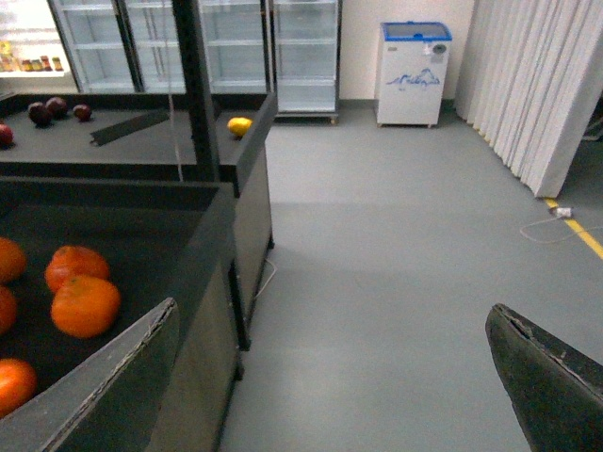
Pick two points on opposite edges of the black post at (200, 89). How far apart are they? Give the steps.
True span: about 5.0 cm
Endpoints: (186, 92), (209, 88)
Span in the image = sqrt((209 - 186)^2 + (92 - 88)^2) = 23 px
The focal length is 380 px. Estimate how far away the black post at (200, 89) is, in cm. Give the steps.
Distance = focal length * true span / span in the image = 380 * 5.0 / 23 = 82.6 cm
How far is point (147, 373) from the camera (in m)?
0.08
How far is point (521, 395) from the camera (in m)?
0.09
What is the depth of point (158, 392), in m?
0.09
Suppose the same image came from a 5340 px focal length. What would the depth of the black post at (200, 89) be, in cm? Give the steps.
Distance = focal length * true span / span in the image = 5340 * 5.0 / 23 = 1160.9 cm
